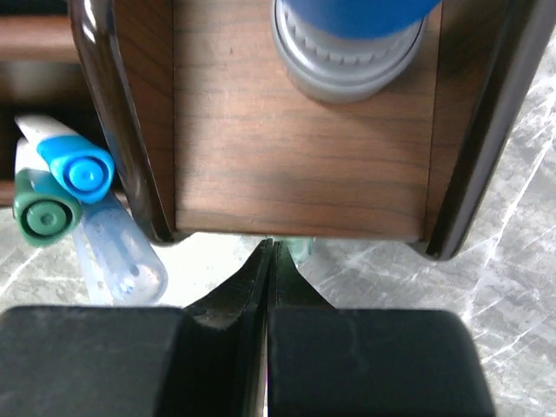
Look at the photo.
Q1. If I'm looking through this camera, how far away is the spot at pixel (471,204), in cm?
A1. Approximately 8 centimetres.

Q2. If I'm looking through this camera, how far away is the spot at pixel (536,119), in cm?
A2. Approximately 16 centimetres.

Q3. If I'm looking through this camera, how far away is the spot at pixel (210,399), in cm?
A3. Approximately 5 centimetres.

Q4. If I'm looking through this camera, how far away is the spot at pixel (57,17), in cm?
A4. Approximately 7 centimetres.

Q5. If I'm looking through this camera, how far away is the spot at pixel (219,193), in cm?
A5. Approximately 9 centimetres.

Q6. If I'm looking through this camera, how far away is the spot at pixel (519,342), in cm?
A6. Approximately 18 centimetres.

